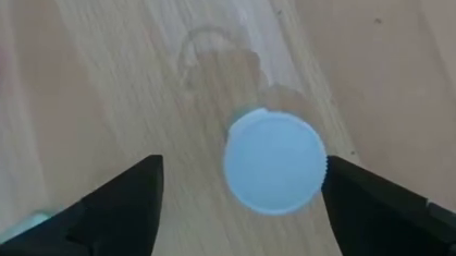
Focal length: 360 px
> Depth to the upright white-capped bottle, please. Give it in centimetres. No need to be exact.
9cm
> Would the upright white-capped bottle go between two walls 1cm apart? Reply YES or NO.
NO
